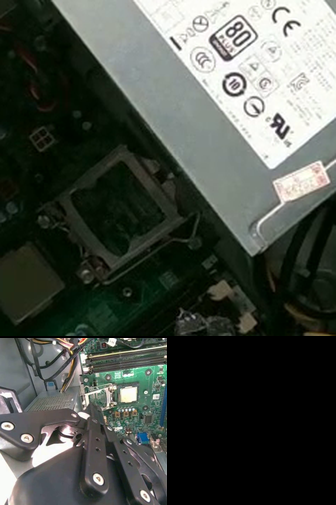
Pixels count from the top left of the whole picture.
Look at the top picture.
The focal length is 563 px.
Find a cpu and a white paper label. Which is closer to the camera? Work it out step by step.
Cpu: pixel (20, 282), depth ~ 28.5 cm
White paper label: pixel (240, 24), depth ~ 15.9 cm
Depths: 15.9 < 28.5
Closer: white paper label
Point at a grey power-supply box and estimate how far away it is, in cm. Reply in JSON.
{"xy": [146, 12], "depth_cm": 15.7}
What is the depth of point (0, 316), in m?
0.288
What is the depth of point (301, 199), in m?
0.157
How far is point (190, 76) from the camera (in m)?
0.157
